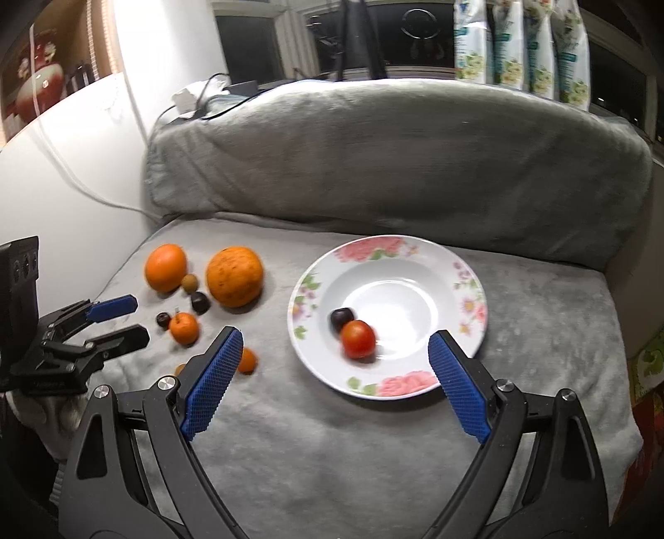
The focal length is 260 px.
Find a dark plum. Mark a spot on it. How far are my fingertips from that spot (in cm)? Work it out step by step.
Where the fingertips would meet: pixel (335, 332), depth ≈ 12.9 cm
Dark plum: pixel (341, 318), depth ≈ 22.4 cm
Forward = object depth − fingertip depth = 22.4 − 12.9 = 9.5 cm
Right of the fingertips ≈ 0.6 cm
Down from the fingertips ≈ 1.4 cm
Straight-line distance = √(forward² + right² + down²) = √(9.5² + 0.6² + 1.4²) = 9.6 cm
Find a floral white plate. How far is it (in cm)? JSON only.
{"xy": [469, 290], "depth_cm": 21.4}
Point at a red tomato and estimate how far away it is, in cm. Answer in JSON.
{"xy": [358, 339], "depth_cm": 19.8}
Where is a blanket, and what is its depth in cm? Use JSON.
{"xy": [332, 456], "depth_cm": 15.0}
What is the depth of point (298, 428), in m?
0.17
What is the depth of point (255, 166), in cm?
32.4
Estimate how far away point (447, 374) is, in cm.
8.8
